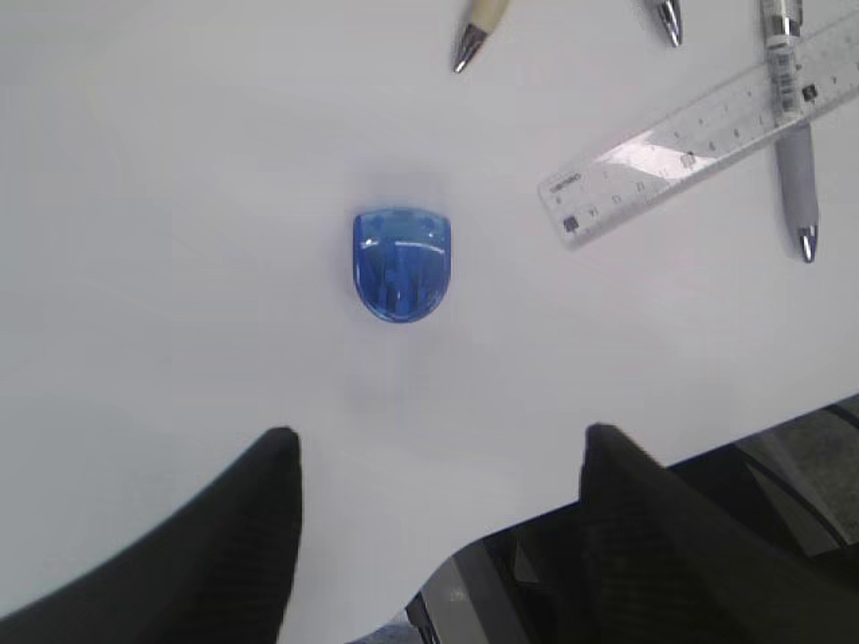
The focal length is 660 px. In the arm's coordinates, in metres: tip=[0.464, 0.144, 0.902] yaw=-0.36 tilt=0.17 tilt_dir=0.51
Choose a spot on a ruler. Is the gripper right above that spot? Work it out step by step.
Ruler: at (600, 191)
Where the gripper would land: (401, 305)
Gap right in the image ~ 0.080 m
Gap up in the image ~ 0.040 m
Image right, in the arm's axes = (cos(yaw), sin(yaw)) = (cos(-0.36), sin(-0.36)) = (0.936, -0.352)
Image up, in the arm's axes = (-sin(yaw), cos(yaw)) = (0.352, 0.936)
Move = gap right * image right + gap up * image up = 0.080 * (0.936, -0.352) + 0.040 * (0.352, 0.936) = (0.089, 0.009) m
Goal = tip + move = (0.464, 0.144) + (0.089, 0.009) = (0.553, 0.153) m
Length of the move = sqrt(0.089**2 + 0.009**2) = 0.089 m
Lined up (within 0.02 m)? 0.089 >= 0.02, so no
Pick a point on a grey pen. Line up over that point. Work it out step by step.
Grey pen: at (783, 34)
Where the gripper would land: (401, 305)
Gap right in the image ~ 0.144 m
Gap up in the image ~ 0.098 m
Image right, in the arm's axes = (cos(yaw), sin(yaw)) = (cos(-0.36), sin(-0.36)) = (0.936, -0.352)
Image up, in the arm's axes = (-sin(yaw), cos(yaw)) = (0.352, 0.936)
Move = gap right * image right + gap up * image up = 0.144 * (0.936, -0.352) + 0.098 * (0.352, 0.936) = (0.169, 0.041) m
Goal = tip + move = (0.464, 0.144) + (0.169, 0.041) = (0.633, 0.185) m
Length of the move = sqrt(0.169**2 + 0.041**2) = 0.174 m
Lined up before moving (within 0.02 m)? 0.174 >= 0.02, so no
